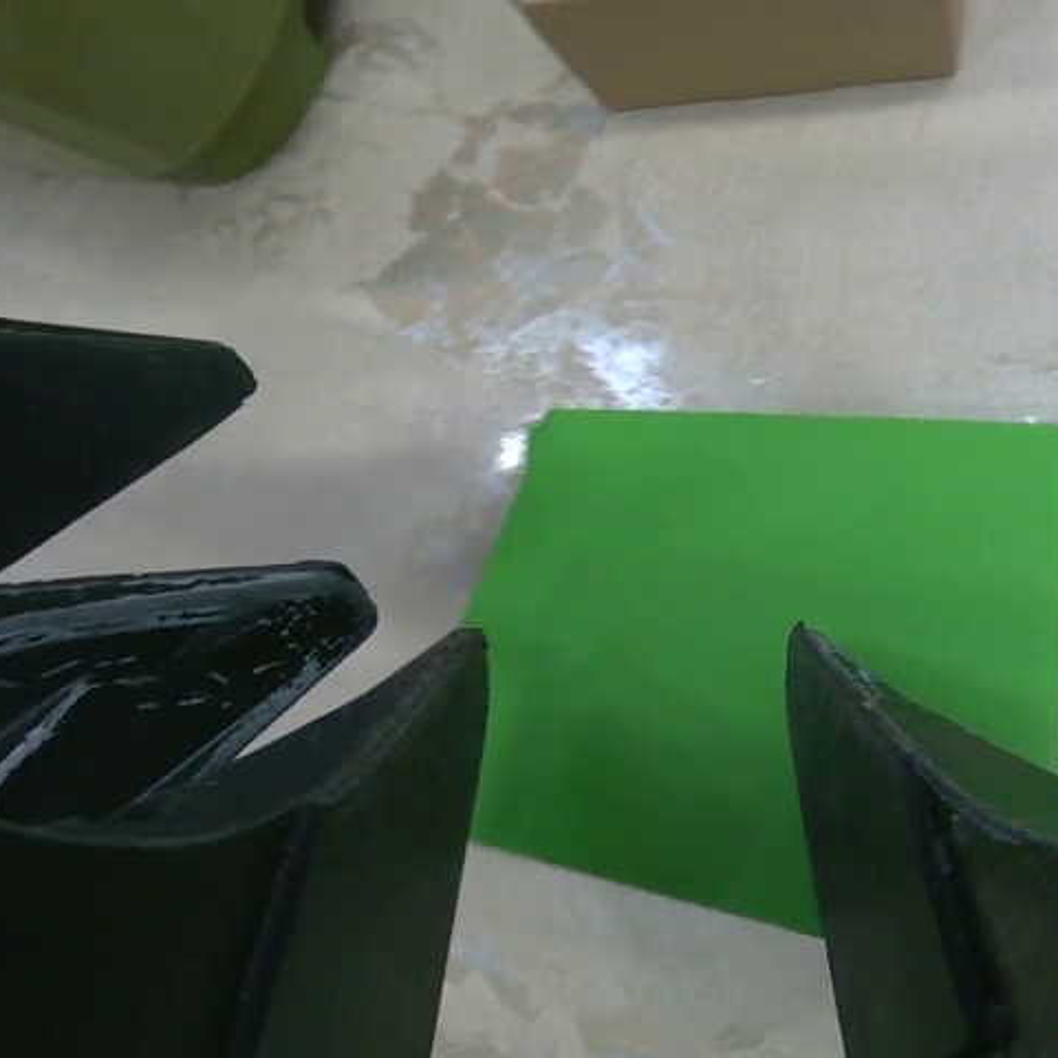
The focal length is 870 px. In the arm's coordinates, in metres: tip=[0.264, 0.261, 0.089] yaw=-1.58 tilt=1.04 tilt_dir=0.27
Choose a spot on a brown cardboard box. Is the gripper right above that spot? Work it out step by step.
Brown cardboard box: pixel (646, 54)
Where the gripper would land: (694, 644)
Gap right in the image ≈ -0.015 m
Gap up in the image ≈ 0.139 m
Image right, in the arm's axes = (cos(yaw), sin(yaw)) = (cos(-1.58), sin(-1.58)) = (-0.009, -1.000)
Image up, in the arm's axes = (-sin(yaw), cos(yaw)) = (1.000, -0.009)
Move = gap right · image right + gap up · image up = -0.015 · (-0.009, -1.000) + 0.139 · (1.000, -0.009) = (0.139, 0.014) m
Goal = tip + move = (0.264, 0.261) + (0.139, 0.014) = (0.403, 0.275) m
Distance to move = √(0.139² + 0.014²) = 0.140 m
Lined up (within 0.02 m)? 0.140 ≥ 0.02, so no
